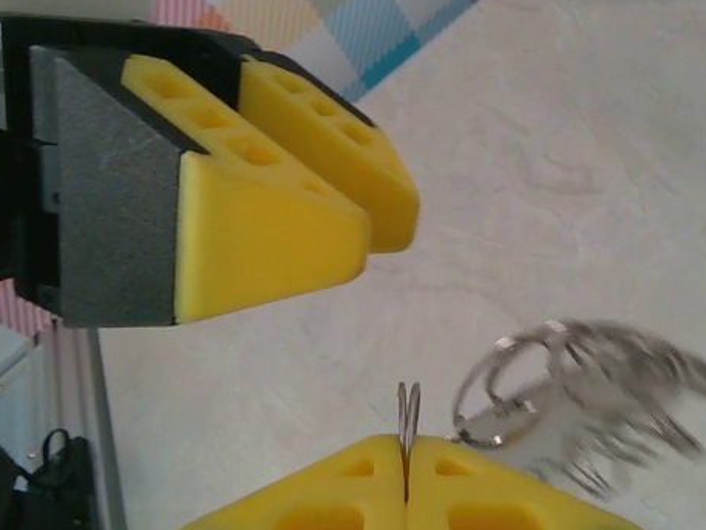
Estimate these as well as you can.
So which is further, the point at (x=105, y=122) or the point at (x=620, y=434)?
the point at (x=620, y=434)
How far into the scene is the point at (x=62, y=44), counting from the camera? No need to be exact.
approx. 137 millimeters
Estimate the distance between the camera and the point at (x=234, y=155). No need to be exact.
approx. 120 millimeters
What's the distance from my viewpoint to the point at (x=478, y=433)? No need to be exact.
approx. 398 millimeters
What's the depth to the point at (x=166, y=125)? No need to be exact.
approx. 117 millimeters
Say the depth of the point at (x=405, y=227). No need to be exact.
approx. 150 millimeters
